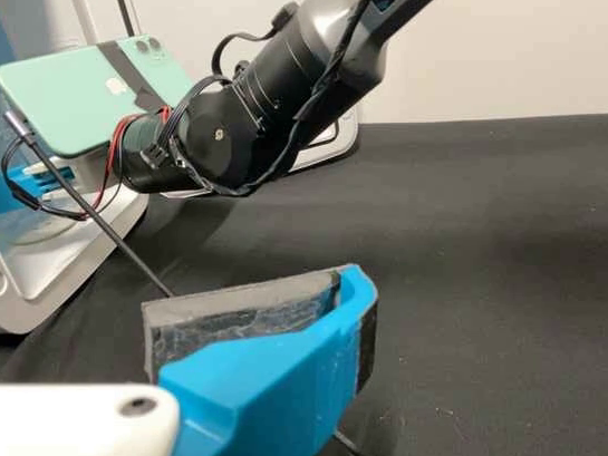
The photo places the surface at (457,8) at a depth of 63.2 cm.
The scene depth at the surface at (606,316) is 32.1 cm.
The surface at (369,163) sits 60.6 cm from the camera.
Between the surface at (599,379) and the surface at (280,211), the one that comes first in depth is the surface at (599,379).
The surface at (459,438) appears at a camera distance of 26.0 cm.
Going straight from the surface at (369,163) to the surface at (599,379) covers 37.3 cm.
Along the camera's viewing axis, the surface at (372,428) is 27.2 cm out.
